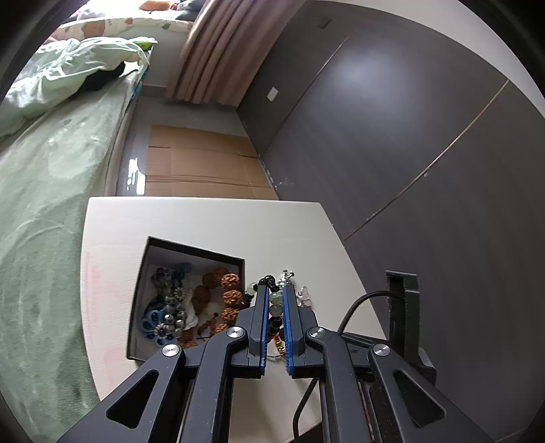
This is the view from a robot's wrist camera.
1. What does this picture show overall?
A gripper reaches over a white table holding an open box of beaded jewellery, with a bed, a curtain and dark wall panels around it.
2. Are the camera and the dark grey wall panels at [426, 153] less than 1000 millimetres apart? Reply YES or NO.
YES
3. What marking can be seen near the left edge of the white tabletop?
There is a faint pinkish smudge on the white surface there.
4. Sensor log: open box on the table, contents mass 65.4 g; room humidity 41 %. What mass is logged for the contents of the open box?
The logged mass of the contents is 65.4 g.
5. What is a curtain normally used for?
Covering a window or blocking light
6. Tell me the distance from the camera to the spot at pixel [387, 304]. Reply in plain English.
Looks like 647 millimetres.
7. How far is the spot at pixel [244, 351] away from the dark grey wall panels at [426, 153]? Reply in plain English.
They're about 729 millimetres apart.
8. Find the depth of the spot at pixel [244, 351]. Reply in plain English.
The camera is 70 millimetres from the spot at pixel [244, 351].
